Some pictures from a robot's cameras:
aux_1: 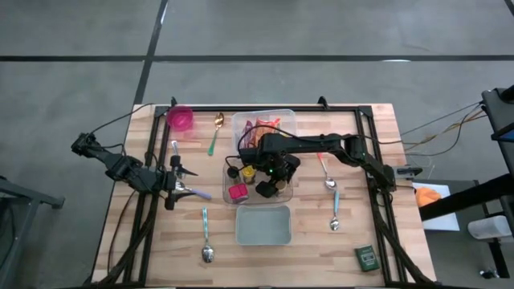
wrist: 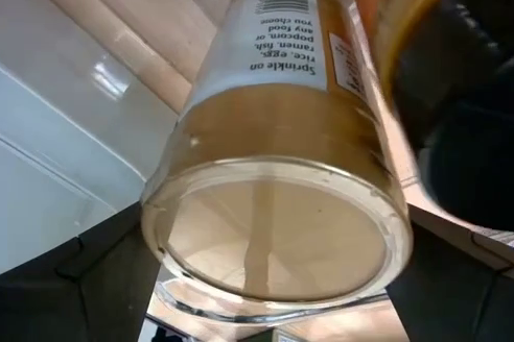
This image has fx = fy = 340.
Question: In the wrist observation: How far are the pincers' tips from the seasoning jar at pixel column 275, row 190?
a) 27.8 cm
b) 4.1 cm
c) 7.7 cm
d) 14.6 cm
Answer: b)

